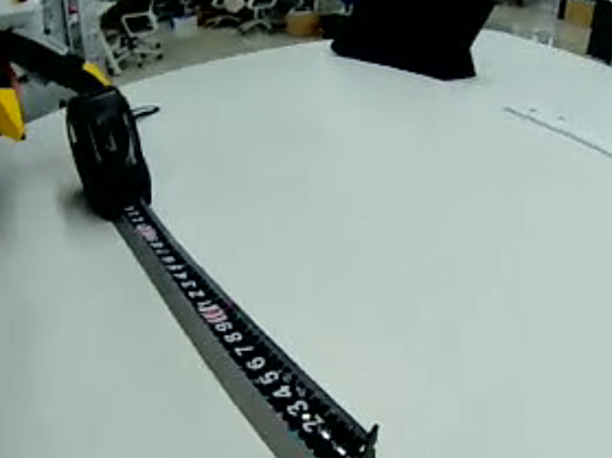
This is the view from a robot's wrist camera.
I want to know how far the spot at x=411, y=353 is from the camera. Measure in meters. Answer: Around 0.20m.
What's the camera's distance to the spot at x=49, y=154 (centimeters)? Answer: Around 46cm.
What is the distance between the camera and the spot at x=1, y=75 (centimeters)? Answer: Around 31cm.
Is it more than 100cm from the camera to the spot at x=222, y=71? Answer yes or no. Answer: No.
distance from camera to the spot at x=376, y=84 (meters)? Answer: Around 0.58m.
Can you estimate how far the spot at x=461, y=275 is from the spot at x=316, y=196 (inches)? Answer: Around 5in.
